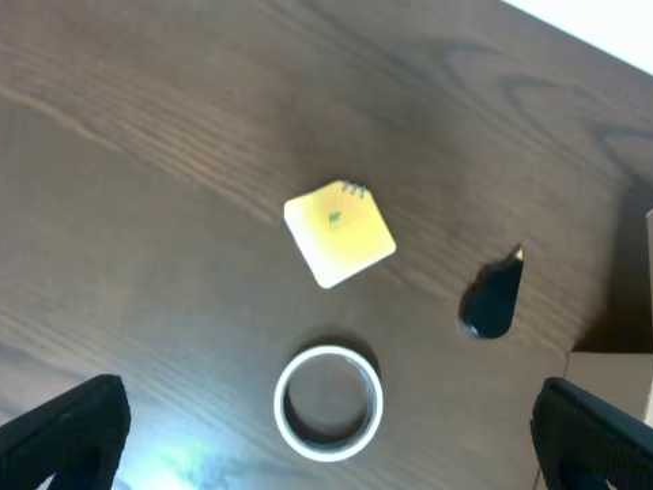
**Question:** How far is it from the spot at pixel column 520, row 456 over to the spot at pixel column 102, row 68? (in inches) Tell me briefly.
**Answer:** Just about 21.1 inches.

**Question:** Looking at this photo, what's the depth of the spot at pixel column 295, row 332? (in inches) Tell me briefly.
**Answer:** 15.6 inches.

**Question:** From this vantage point, how far off is the spot at pixel column 520, row 456? (in inches) Answer in a sentence.
**Answer:** I'd estimate 15.7 inches.

**Question:** which is nearer, the spot at pixel column 79, row 428 or the spot at pixel column 384, row 178
Answer in a sentence.
**Answer:** It looks like the spot at pixel column 79, row 428 is nearer.

**Question:** Checking: how far is the spot at pixel column 184, row 104 from my camera right now? (in inches) Tell me briefly.
**Answer:** Looks like 16.8 inches.

